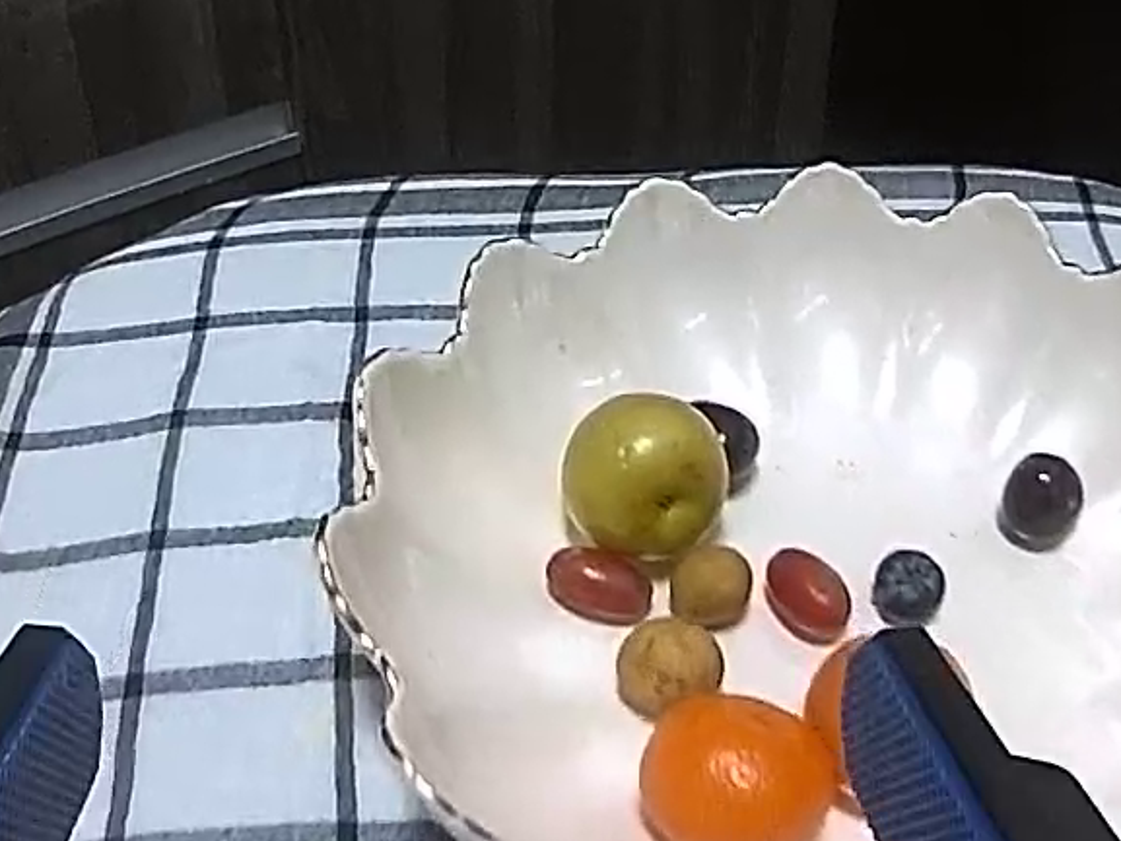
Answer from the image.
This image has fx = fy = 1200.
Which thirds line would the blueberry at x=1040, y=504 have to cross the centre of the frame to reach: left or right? left
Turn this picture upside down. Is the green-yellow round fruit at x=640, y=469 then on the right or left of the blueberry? right
